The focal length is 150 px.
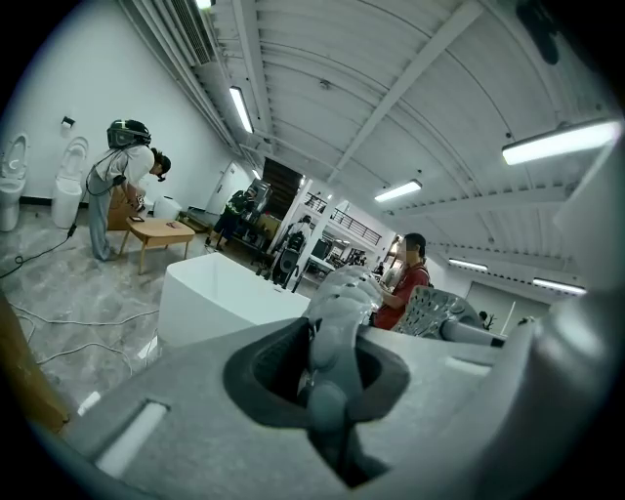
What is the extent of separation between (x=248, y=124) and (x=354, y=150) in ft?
6.305

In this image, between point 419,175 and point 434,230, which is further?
point 434,230

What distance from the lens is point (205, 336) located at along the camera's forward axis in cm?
68.2

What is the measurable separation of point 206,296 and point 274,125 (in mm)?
3097

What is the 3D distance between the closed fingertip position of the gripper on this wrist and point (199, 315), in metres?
0.920

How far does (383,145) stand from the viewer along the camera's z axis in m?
1.723

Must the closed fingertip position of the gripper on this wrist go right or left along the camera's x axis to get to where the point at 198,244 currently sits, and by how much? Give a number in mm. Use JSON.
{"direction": "left", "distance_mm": 2278}

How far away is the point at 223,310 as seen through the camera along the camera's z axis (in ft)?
2.261

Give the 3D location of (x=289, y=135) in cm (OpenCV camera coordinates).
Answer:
(-44.6, -223.2, 247.6)

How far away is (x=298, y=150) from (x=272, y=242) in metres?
2.225

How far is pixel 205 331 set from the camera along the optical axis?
0.682 meters

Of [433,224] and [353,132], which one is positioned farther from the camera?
[433,224]

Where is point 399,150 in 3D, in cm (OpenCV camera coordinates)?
(122.1, -136.1, 165.9)

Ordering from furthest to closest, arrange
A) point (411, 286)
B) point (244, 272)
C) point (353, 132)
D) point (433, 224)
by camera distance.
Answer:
1. point (433, 224)
2. point (353, 132)
3. point (244, 272)
4. point (411, 286)

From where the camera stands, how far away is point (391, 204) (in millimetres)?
3210

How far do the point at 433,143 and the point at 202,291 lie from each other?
2565 mm

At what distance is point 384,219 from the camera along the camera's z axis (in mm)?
3791

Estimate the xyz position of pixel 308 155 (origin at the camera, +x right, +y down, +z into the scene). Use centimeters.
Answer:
(-8.6, -194.4, 279.8)

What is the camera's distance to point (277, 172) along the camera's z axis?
12.855 feet

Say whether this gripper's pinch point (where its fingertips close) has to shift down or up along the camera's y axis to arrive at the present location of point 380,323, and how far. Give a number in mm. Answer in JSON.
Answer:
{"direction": "down", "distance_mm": 537}

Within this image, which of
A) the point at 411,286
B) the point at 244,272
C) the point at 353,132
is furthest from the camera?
the point at 353,132

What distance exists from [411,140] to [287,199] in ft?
11.395

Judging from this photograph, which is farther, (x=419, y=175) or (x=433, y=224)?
(x=433, y=224)

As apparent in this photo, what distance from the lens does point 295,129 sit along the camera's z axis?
223.2 centimetres

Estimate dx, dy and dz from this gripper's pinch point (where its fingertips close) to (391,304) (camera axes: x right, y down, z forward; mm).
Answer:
(574, 360, 866)

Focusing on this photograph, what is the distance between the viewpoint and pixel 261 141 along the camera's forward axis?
2.978 meters

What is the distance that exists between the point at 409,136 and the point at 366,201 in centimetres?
231.8
